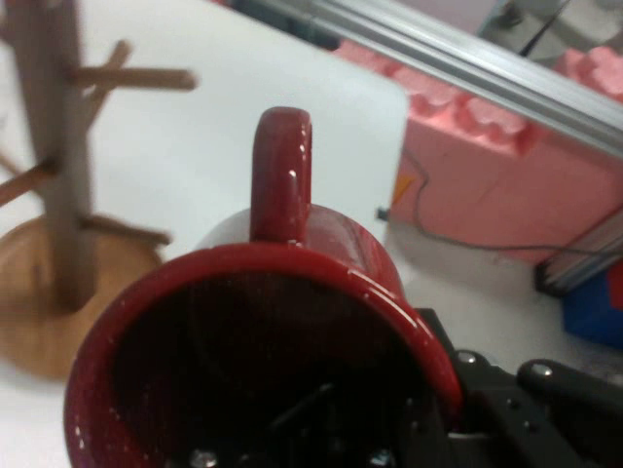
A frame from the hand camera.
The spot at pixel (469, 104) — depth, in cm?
113.3 centimeters.
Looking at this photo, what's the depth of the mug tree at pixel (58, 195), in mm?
331 millimeters.
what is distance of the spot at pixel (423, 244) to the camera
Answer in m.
1.421 meters.
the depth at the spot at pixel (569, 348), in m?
1.411 meters.
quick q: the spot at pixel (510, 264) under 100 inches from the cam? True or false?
True.
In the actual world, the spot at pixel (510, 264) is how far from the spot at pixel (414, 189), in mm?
375 millimeters.
